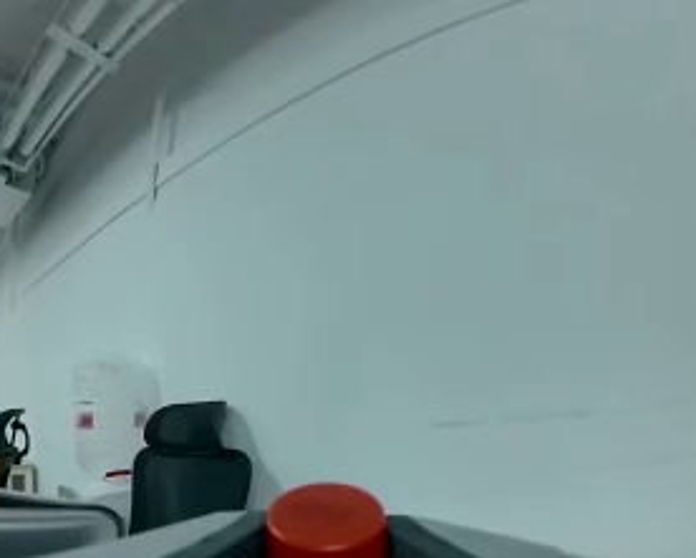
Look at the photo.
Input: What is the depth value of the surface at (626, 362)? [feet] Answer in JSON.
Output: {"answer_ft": 2.1}
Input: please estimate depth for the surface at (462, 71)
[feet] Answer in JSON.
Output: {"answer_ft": 3.2}
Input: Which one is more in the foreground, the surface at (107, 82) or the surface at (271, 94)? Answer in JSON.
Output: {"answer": "surface at (271, 94)"}
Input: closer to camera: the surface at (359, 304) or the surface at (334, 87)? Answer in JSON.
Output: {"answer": "surface at (359, 304)"}
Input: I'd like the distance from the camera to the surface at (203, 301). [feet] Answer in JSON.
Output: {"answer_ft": 4.3}
